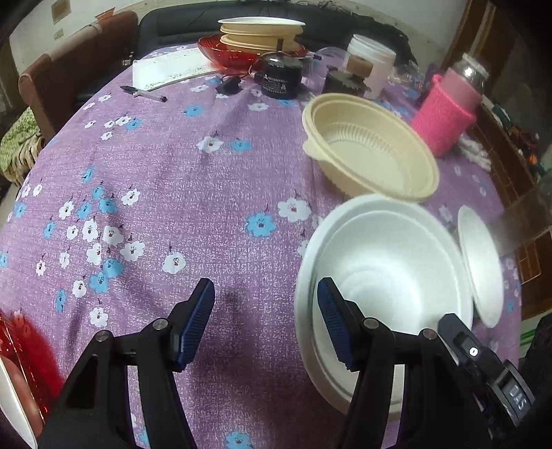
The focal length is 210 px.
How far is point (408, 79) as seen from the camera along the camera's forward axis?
2.207 ft

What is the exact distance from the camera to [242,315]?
5.38 inches

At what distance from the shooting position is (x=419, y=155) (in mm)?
174

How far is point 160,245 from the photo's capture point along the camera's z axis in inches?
6.01

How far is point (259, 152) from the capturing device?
204 mm

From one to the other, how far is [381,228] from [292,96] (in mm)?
224

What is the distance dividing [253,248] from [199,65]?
371mm

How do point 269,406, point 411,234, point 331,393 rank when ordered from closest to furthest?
1. point 331,393
2. point 269,406
3. point 411,234

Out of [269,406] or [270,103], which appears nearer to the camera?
[269,406]

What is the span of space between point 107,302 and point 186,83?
32.6cm

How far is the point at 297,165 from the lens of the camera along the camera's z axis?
0.652 feet

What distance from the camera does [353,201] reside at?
0.127 meters

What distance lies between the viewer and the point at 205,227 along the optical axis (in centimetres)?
16.3

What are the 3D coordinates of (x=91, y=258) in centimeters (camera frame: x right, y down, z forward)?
(-15.3, 2.8, 13.9)

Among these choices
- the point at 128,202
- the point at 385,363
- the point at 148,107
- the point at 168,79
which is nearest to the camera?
the point at 385,363

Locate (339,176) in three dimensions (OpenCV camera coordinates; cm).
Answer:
(5.5, -3.7, 14.9)

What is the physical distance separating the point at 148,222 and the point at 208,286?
9.3 cm

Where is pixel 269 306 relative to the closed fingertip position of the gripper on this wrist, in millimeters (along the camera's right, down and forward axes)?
(3, 21, 10)

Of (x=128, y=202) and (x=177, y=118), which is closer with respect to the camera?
(x=128, y=202)

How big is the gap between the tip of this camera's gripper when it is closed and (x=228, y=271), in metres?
0.032

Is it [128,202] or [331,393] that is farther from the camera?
[128,202]

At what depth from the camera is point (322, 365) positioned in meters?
0.083

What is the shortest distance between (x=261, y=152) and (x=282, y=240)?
0.094 m

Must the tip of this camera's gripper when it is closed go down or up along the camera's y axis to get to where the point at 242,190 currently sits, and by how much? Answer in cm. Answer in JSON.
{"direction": "up", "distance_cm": 6.6}

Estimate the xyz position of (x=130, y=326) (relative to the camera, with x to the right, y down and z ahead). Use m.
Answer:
(-0.099, 0.073, 0.121)

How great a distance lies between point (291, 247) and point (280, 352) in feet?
0.259

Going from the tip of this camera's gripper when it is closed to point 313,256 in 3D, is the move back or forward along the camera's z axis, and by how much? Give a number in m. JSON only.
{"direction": "back", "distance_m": 0.024}
